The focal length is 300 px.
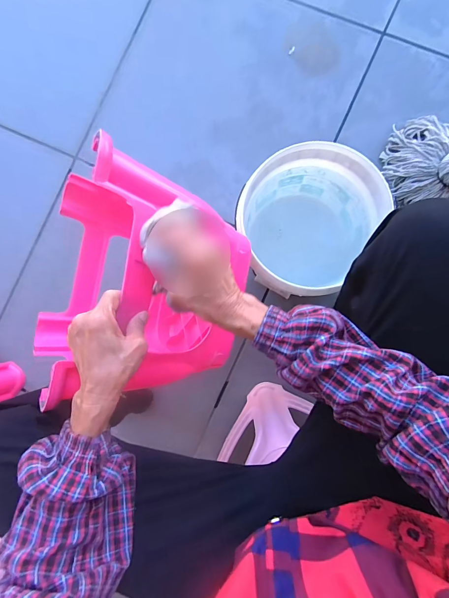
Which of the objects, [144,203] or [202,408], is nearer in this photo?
[144,203]

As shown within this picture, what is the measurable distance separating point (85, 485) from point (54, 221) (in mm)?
691

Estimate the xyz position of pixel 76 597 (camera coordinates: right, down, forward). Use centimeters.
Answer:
(-12.1, 24.5, 24.8)

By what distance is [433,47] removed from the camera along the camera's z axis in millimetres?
725

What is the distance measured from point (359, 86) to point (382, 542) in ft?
2.885

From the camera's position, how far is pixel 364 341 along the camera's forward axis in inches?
13.13

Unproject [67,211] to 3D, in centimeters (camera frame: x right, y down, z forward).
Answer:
(-28.6, -16.0, 55.0)

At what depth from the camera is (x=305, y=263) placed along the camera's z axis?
2.478ft

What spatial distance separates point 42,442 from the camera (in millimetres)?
298

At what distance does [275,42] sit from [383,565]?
0.970 meters

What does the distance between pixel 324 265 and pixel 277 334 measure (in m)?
0.482

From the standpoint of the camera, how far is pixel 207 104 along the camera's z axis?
2.461 ft

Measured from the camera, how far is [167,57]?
742 millimetres

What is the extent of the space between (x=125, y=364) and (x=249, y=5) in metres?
0.914

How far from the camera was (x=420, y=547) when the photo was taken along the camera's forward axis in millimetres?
298

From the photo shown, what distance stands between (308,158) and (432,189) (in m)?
0.315

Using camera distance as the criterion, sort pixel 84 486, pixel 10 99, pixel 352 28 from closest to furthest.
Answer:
pixel 84 486 → pixel 352 28 → pixel 10 99

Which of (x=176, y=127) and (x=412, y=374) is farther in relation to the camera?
(x=176, y=127)

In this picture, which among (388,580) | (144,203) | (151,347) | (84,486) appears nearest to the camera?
(388,580)

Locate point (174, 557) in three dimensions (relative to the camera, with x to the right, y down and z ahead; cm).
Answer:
(-5.9, 30.1, 35.1)

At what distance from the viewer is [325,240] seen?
711mm

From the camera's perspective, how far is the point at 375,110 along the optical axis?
0.724 metres

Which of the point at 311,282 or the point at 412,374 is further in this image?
the point at 311,282
